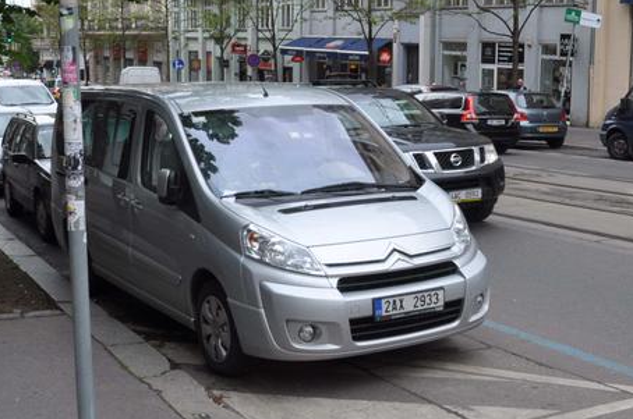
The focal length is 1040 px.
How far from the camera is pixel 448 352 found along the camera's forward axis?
7164mm

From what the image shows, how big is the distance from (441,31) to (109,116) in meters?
35.1

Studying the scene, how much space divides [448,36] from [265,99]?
116 feet

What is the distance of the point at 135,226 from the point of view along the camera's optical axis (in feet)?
26.0

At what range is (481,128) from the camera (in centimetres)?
2491

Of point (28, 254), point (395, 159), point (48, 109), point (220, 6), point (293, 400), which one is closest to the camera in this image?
point (293, 400)

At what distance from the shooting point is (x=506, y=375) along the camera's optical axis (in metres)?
6.61

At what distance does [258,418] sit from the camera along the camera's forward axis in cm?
601

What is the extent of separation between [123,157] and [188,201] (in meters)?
1.45

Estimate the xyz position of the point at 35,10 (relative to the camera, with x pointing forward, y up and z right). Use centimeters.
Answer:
(1186, 216, -303)

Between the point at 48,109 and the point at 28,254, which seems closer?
the point at 28,254

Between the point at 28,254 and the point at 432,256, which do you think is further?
the point at 28,254

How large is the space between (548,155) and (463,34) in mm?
17428

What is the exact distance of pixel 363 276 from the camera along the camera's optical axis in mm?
6282

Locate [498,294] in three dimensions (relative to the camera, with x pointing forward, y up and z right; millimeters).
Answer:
(8915, -738, 1576)

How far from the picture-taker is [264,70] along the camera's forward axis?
5887 cm

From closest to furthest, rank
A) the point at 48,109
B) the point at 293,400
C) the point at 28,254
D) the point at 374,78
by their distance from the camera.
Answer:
the point at 293,400 < the point at 28,254 < the point at 48,109 < the point at 374,78

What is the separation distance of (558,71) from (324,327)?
31.7m

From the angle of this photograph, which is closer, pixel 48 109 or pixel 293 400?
pixel 293 400

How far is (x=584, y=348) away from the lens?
7172 mm

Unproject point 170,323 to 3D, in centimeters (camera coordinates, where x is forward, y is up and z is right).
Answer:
(834, -90, -113)

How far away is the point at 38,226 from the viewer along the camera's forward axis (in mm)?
12825

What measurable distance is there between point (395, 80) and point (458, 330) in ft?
135
